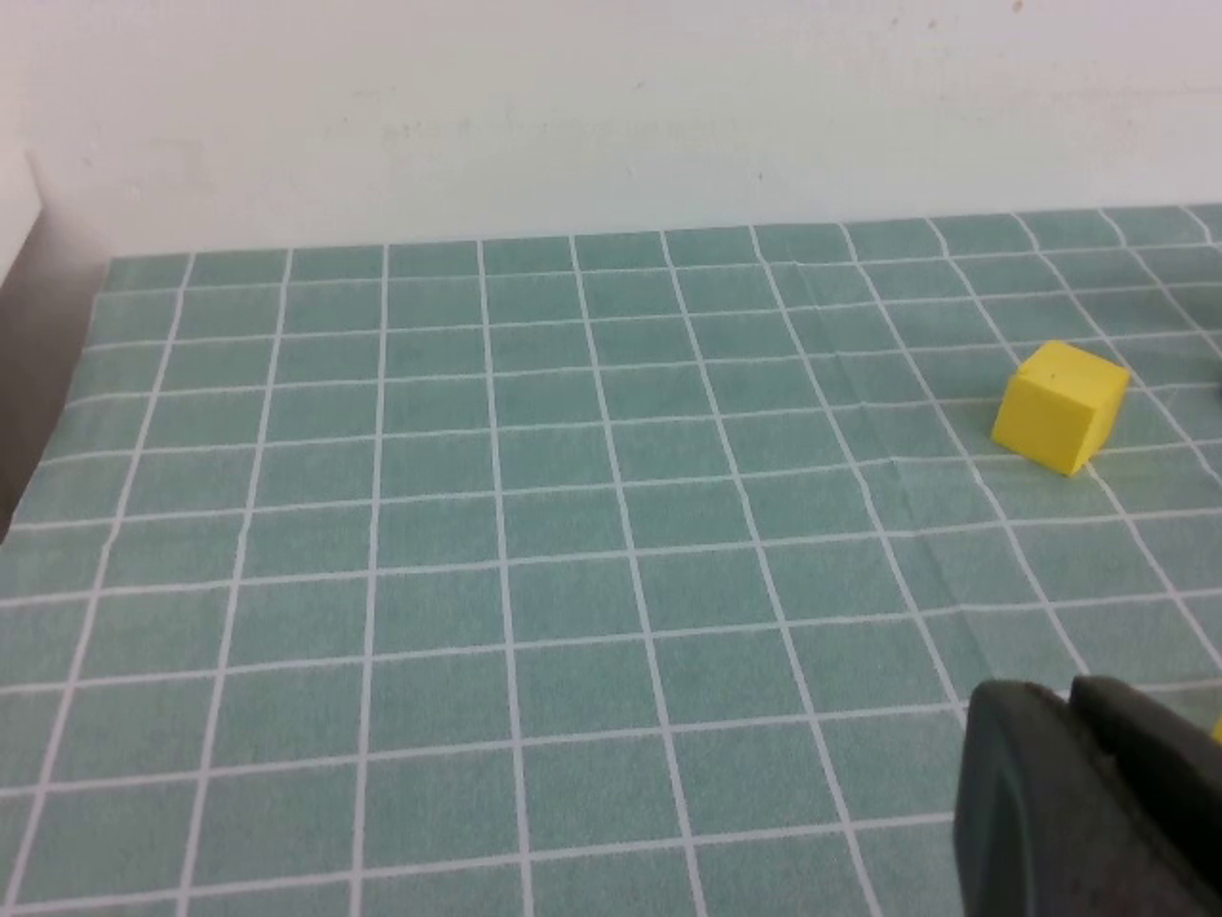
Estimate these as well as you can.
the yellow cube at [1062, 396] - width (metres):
0.045
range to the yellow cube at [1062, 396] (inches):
18.0
